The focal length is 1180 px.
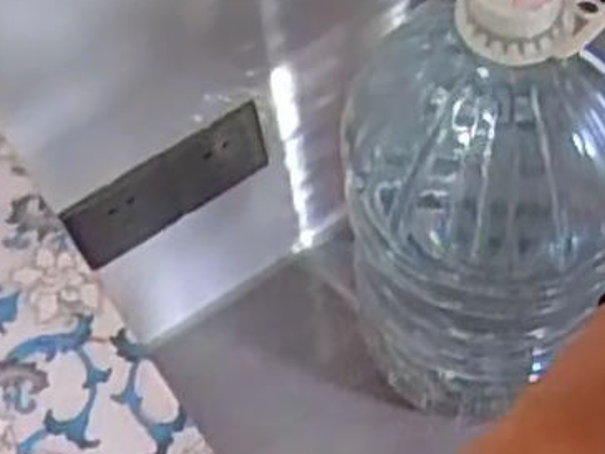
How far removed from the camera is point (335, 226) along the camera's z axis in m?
1.132

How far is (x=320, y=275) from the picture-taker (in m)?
1.159

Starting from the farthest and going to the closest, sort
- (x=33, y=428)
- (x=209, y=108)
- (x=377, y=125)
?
(x=209, y=108) > (x=377, y=125) > (x=33, y=428)

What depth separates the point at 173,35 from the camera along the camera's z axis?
2.684ft

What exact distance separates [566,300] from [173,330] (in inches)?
15.81

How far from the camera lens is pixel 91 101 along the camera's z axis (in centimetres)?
81.7

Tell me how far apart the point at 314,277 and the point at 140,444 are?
2.203 feet

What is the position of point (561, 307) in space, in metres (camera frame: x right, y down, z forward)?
(0.186, 0.058, 0.840)

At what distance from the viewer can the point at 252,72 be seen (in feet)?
2.967

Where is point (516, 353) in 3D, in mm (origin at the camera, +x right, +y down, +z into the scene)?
(161, 96, 880)

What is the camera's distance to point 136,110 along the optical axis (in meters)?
0.850

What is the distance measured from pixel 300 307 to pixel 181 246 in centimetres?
17.6

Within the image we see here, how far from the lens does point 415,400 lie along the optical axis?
3.384 feet

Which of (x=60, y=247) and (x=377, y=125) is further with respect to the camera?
(x=377, y=125)

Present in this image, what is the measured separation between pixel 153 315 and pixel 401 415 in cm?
23.7

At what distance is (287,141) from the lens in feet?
3.272

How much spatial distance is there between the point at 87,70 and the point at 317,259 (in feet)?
1.357

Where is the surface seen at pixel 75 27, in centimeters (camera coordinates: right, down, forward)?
(-13.9, -12.3, 75.8)

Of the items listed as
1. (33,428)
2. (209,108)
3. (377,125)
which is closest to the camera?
(33,428)

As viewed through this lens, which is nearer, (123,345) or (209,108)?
(123,345)

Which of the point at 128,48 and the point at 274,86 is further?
the point at 274,86

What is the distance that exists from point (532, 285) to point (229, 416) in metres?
0.350

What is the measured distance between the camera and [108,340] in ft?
1.713
